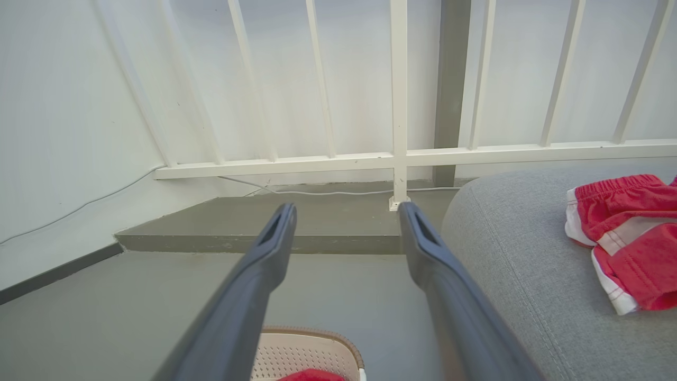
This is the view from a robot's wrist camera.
<question>the depth at pixel (x=576, y=77)?
A: 30.3 inches B: 48.9 inches</question>
<answer>A</answer>
<question>Is pixel (x=377, y=272) less than 20 inches from the camera?
A: No B: Yes</question>
<answer>A</answer>
<question>Along the viewing direction, how far away is pixel (x=316, y=253)?
A: 31.5 inches B: 20.7 inches C: 13.6 inches D: 47.9 inches</question>
<answer>A</answer>
<question>What's the depth of pixel (x=357, y=79) in this frame?
A: 53.8 inches B: 35.6 inches</question>
<answer>B</answer>
<question>How far does the camera sit from pixel (x=138, y=216)?
A: 36.6 inches B: 56.3 inches</question>
<answer>A</answer>
<question>nearer the camera? pixel (x=116, y=118) or pixel (x=252, y=155)
A: pixel (x=252, y=155) B: pixel (x=116, y=118)</question>
<answer>B</answer>
